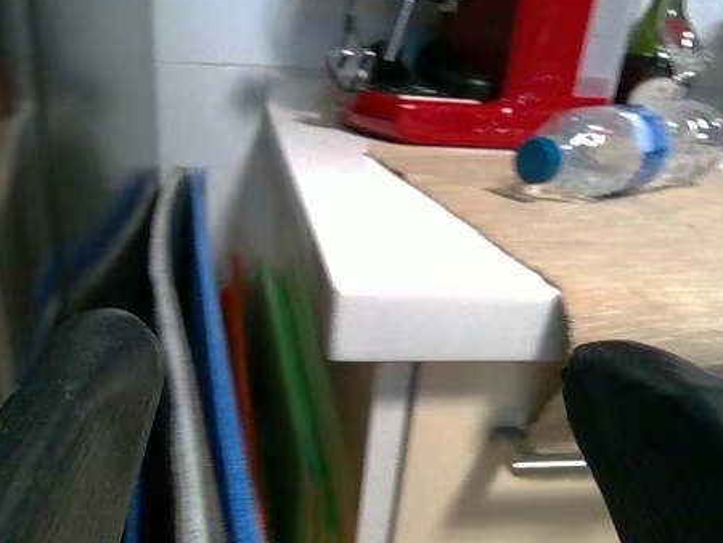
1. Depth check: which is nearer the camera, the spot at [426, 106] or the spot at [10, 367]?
the spot at [10, 367]
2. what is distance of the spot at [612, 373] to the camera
9.2 cm
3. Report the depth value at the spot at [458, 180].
47.2 cm
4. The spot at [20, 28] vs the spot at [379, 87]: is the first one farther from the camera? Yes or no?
no
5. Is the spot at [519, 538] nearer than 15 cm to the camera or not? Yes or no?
no
